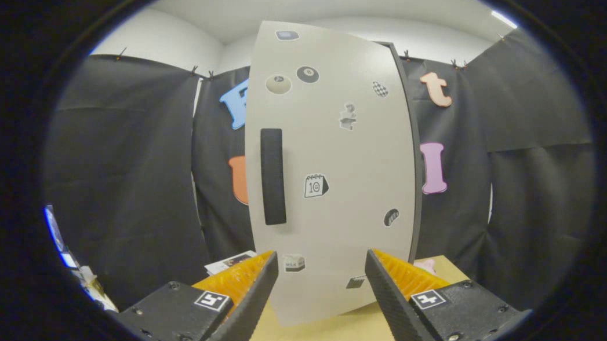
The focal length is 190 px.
What's the camera's distance to the spot at pixel (201, 73)?
A. 2171 millimeters B. 1078 millimeters
B
The spot at pixel (201, 64) vs the spot at pixel (455, 169): is the first one farther from the camera?
A. No B. Yes
B
depth of the spot at pixel (443, 217)
A. 1309 millimeters B. 834 millimeters
B
How far would I have to move to get from the spot at pixel (201, 64) to the spot at pixel (443, 217) in a straight line?
A. 797 millimeters B. 1408 millimeters C. 451 millimeters D. 2487 millimeters
D
For this photo, is the spot at pixel (175, 244) or the spot at pixel (195, 227) closer to the camera?
A. the spot at pixel (195, 227) B. the spot at pixel (175, 244)
B
Tell me how far into the scene the spot at pixel (430, 69) sits, measured from the camera.
A. 485 millimeters B. 1419 millimeters C. 830 millimeters
C
